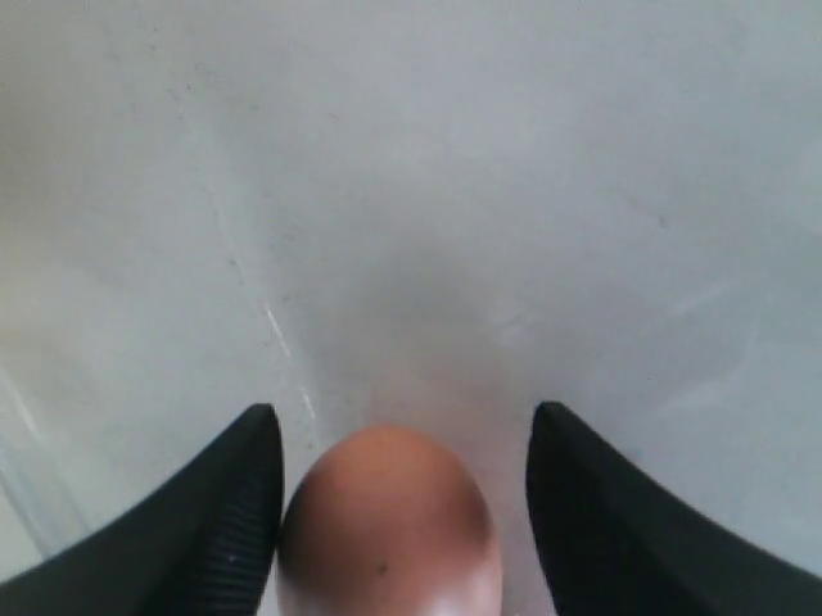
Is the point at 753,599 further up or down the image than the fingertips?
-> Down.
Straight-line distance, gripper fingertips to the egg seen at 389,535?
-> 2.1 centimeters.
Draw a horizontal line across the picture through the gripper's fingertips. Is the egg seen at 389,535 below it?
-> Yes.
